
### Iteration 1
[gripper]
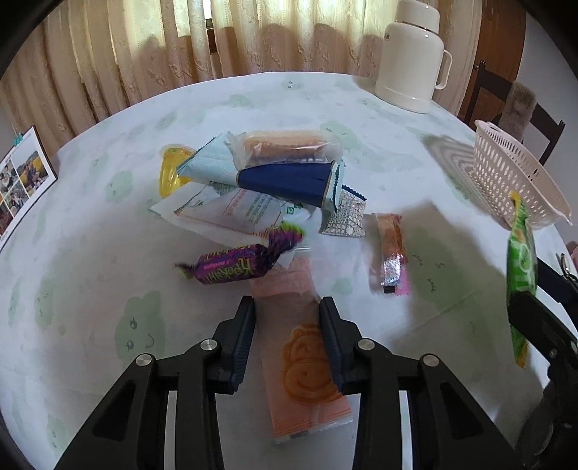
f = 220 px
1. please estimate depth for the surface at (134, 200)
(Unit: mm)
184
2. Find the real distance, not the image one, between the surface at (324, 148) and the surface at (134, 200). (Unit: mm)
188
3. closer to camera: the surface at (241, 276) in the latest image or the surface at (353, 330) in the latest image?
surface at (353, 330) in the latest image

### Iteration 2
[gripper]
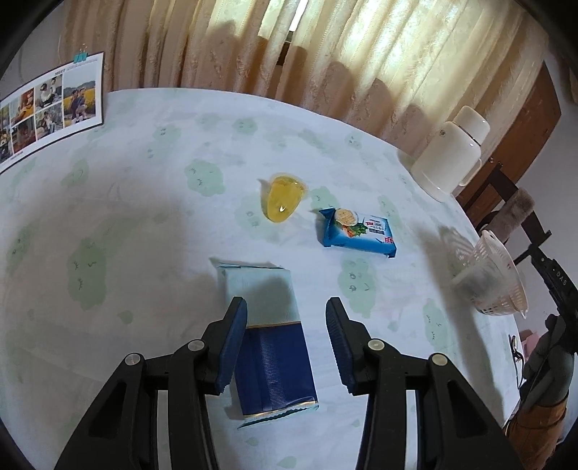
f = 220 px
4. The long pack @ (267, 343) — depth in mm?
128
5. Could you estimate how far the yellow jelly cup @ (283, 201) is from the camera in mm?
220
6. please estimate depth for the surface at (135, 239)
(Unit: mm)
164
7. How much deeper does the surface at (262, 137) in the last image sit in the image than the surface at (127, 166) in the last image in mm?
119
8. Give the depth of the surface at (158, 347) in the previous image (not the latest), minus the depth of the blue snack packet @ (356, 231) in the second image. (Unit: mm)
-122
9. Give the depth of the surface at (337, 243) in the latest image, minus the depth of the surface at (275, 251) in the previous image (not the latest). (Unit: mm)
105
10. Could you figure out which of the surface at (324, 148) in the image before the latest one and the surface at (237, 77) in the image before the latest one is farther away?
surface at (237, 77) in the image before the latest one
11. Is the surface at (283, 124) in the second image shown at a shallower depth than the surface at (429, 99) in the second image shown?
Yes.
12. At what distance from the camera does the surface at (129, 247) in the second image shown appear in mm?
158
